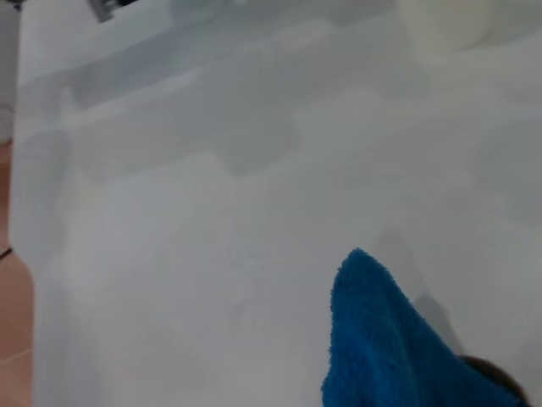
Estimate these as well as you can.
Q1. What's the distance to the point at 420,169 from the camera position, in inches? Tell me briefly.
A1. The distance between the lens and the point at 420,169 is 9.9 inches.

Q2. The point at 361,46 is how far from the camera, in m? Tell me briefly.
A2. From where the picture was taken, the point at 361,46 is about 0.313 meters away.

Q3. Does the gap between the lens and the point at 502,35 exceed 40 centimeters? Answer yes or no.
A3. no

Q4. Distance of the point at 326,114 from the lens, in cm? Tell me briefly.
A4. The point at 326,114 is at a depth of 29.6 centimeters.

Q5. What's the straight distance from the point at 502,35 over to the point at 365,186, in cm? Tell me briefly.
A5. The Euclidean distance from the point at 502,35 to the point at 365,186 measures 11.3 centimeters.

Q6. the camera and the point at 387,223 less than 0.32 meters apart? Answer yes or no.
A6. yes

